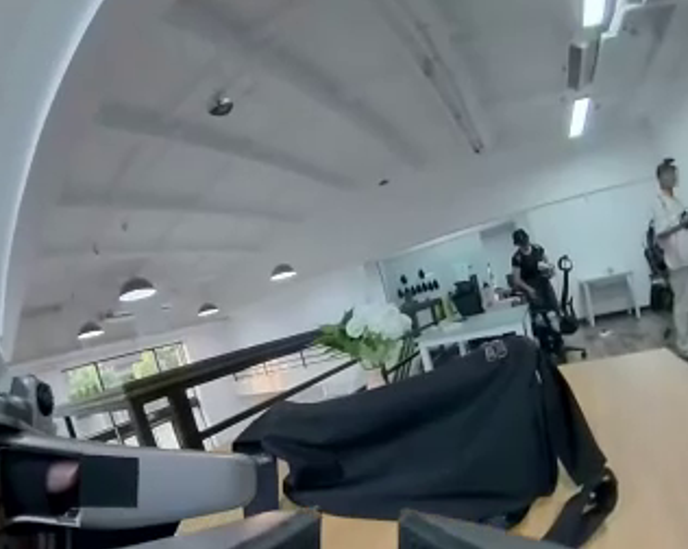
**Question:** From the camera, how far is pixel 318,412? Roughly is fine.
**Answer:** Looks like 43cm.

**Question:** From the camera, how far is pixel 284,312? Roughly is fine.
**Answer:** Looks like 603cm.

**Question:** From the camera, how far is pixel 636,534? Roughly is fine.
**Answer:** Looks like 17cm.

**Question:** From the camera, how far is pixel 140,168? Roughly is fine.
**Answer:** Looks like 377cm.

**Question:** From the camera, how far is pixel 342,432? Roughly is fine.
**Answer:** Looks like 40cm.

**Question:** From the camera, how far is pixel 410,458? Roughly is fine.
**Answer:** Looks like 34cm.

